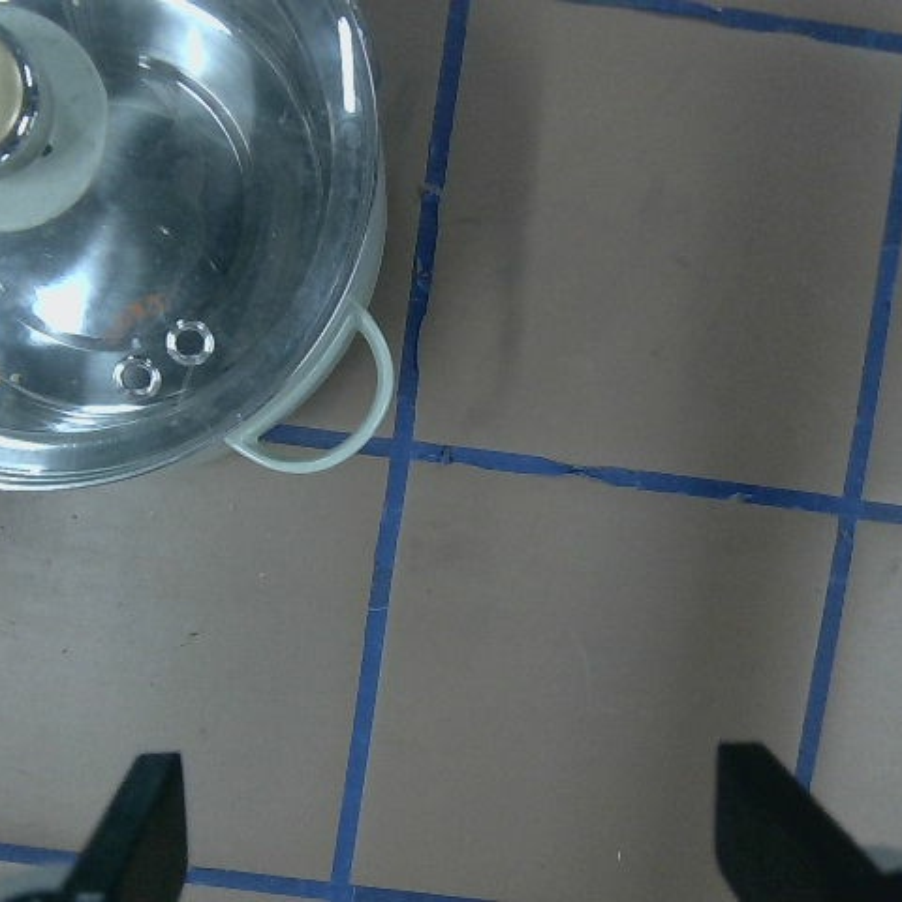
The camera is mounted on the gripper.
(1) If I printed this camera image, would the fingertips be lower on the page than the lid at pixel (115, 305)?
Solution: Yes.
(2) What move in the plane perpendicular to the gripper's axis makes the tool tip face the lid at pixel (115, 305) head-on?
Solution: 13.1 centimetres to the left, 10.0 centimetres up.
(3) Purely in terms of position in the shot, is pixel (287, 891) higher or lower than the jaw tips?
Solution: Lower.
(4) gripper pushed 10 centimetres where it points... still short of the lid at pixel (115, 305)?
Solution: Yes.
